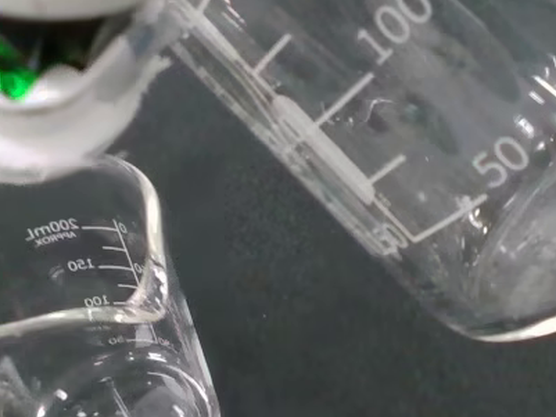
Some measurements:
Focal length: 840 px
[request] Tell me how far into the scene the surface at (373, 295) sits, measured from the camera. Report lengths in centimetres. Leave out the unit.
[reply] 31.7
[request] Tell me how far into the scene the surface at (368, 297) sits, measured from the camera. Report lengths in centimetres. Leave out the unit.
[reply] 31.6
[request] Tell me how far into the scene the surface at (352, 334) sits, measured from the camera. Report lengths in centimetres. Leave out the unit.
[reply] 30.3
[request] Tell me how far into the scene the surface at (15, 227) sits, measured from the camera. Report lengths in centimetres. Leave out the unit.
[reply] 24.7
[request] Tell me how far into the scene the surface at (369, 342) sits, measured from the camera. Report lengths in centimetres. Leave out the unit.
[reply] 30.0
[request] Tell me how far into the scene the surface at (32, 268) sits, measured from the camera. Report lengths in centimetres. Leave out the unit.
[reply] 25.6
